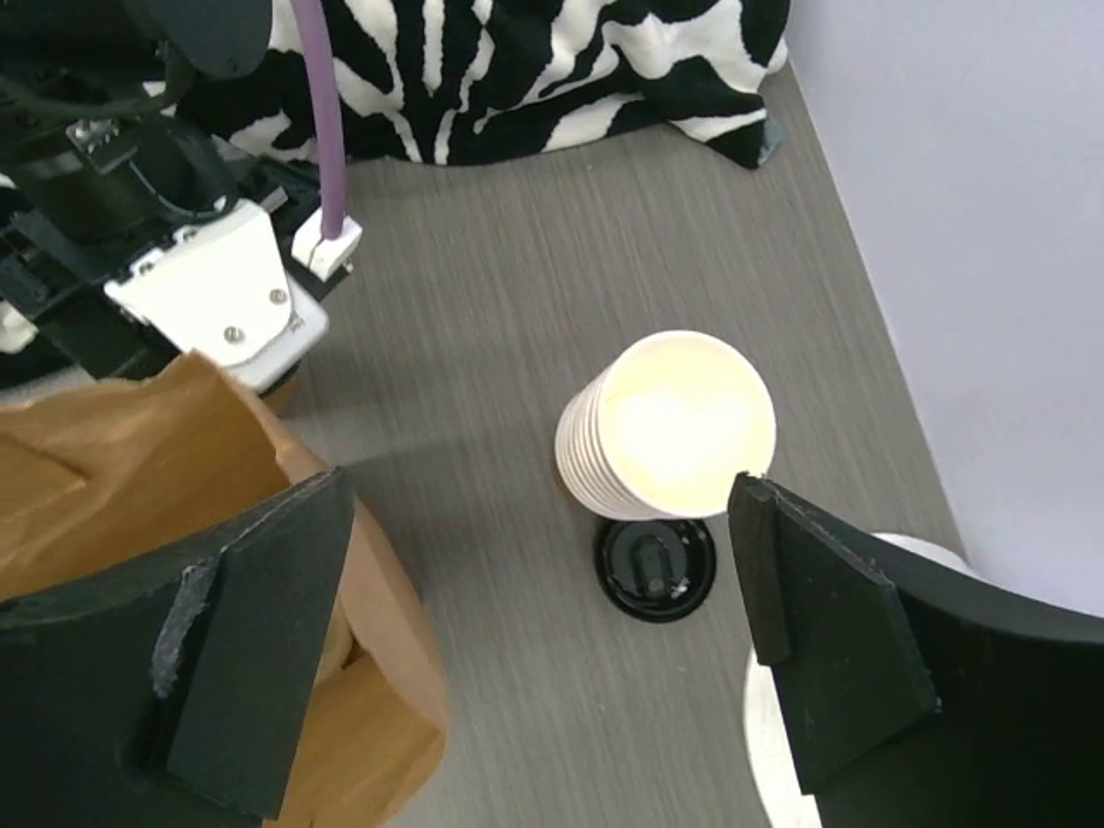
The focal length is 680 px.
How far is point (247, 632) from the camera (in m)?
0.101
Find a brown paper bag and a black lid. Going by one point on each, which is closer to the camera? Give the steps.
Brown paper bag: at (121, 470), depth ≈ 20.7 cm
Black lid: at (658, 564), depth ≈ 49.3 cm
Comparison: 20.7 < 49.3
Closer: brown paper bag
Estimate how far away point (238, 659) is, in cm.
9.8
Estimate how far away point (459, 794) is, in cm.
44.1
